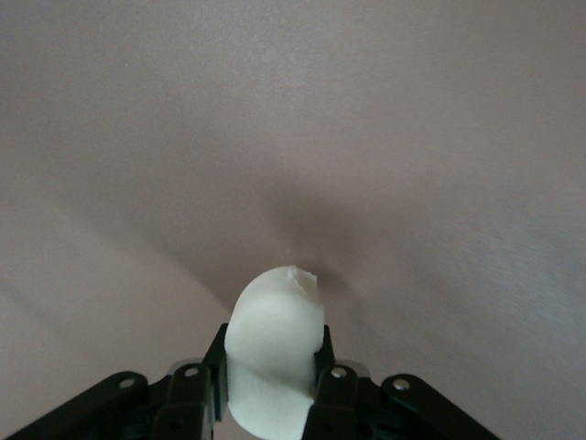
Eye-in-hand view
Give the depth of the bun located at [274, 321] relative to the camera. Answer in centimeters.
Approx. 12.9 centimeters

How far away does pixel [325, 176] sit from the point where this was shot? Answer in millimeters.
Approx. 168 millimeters

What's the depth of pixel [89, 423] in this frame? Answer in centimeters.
Approx. 9.3 centimeters

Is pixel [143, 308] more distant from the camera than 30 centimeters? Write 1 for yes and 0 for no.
0

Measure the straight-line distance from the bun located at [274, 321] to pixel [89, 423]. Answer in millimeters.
Approx. 62 millimeters

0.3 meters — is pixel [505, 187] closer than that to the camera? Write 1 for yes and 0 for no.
1

